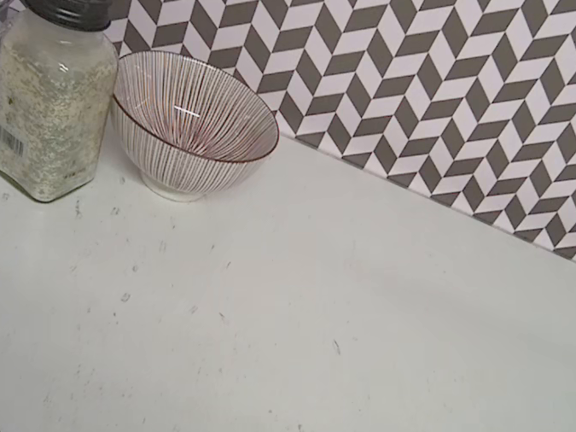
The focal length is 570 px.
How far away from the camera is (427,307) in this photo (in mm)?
431

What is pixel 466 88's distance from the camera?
53.0 centimetres

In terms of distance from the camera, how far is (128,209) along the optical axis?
1.210ft

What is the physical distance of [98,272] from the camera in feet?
1.050

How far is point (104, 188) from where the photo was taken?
37.4 cm

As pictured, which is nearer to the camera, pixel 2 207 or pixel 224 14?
pixel 2 207

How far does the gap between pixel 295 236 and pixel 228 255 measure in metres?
0.064

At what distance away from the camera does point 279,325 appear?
352 millimetres

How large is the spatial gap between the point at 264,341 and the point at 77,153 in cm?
15.1

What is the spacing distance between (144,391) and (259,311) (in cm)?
9.7

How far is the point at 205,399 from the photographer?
0.948 ft

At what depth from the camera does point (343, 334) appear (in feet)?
1.218

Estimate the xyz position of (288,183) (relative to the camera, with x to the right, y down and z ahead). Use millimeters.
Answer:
(2, -22, 471)

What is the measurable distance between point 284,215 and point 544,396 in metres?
0.221

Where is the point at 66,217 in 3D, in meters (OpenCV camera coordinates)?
(-0.133, 0.003, 0.340)

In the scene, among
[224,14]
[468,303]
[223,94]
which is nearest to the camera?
[223,94]

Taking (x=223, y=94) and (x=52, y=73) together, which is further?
(x=223, y=94)

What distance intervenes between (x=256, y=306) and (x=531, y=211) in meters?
0.369

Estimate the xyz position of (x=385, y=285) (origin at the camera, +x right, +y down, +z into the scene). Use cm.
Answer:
(7.3, 5.0, 42.9)

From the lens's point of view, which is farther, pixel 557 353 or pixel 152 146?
pixel 557 353

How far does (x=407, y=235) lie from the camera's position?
1.626ft

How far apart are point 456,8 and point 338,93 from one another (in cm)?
11.8

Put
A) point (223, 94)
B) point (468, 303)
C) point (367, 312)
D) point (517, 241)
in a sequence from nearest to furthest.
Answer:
point (367, 312) < point (223, 94) < point (468, 303) < point (517, 241)
